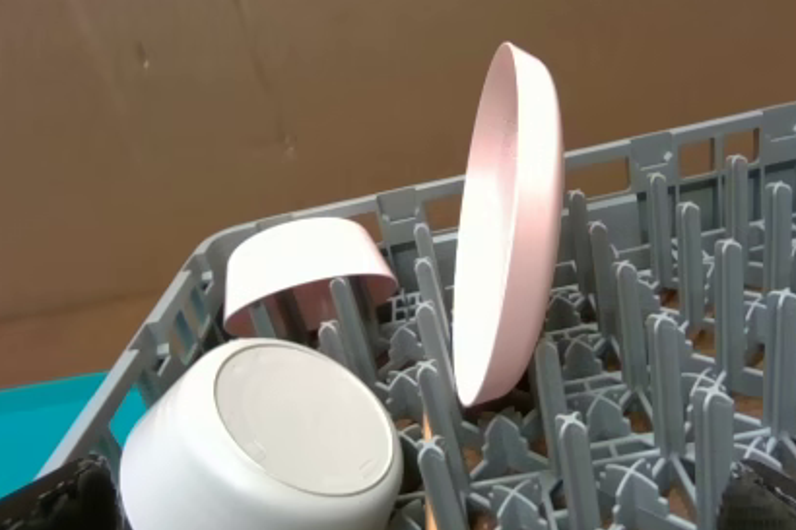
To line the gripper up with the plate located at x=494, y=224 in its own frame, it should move 4.5 centimetres to the right and 6.6 centimetres down.
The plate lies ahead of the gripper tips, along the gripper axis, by 28.2 centimetres.
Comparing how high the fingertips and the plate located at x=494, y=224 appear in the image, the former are lower.
